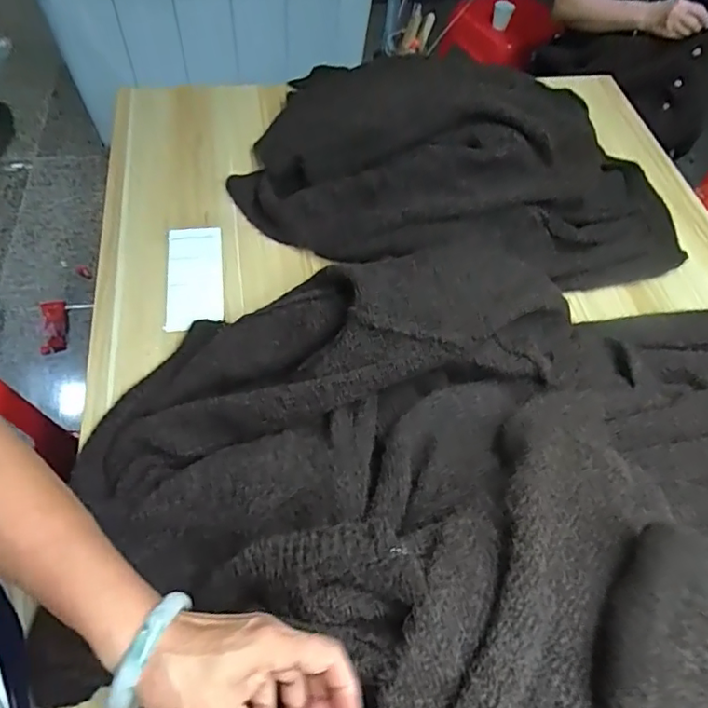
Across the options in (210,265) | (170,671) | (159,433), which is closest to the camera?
(170,671)

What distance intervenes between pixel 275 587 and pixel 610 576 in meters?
0.25

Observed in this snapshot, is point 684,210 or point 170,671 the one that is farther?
point 684,210

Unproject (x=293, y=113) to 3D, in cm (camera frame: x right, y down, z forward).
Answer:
(-10.2, -40.7, 92.9)

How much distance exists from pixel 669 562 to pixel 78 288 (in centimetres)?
156.4

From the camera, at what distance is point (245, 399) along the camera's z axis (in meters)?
0.58

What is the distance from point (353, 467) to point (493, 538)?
16.8 cm

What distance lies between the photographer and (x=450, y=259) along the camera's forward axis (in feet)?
2.08

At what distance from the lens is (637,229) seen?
0.88 meters

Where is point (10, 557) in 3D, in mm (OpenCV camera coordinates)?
(-196, 116, 314)

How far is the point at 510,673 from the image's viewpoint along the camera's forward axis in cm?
32.2

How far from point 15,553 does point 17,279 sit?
58.37 inches

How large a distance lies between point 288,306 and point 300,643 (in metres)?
0.40

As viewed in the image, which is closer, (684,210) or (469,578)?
(469,578)

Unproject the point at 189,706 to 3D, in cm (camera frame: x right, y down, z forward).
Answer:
(-8.8, 18.8, 29.4)

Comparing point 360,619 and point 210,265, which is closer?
point 360,619

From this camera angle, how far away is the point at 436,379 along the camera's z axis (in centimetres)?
61.6

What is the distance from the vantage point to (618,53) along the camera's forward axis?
47.24 inches

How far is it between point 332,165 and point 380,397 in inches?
15.05

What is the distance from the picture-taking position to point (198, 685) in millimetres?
298

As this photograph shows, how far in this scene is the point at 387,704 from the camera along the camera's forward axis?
12.85 inches

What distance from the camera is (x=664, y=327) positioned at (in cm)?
76.9

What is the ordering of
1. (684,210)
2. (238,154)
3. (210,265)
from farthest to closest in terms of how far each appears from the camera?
1. (238,154)
2. (684,210)
3. (210,265)
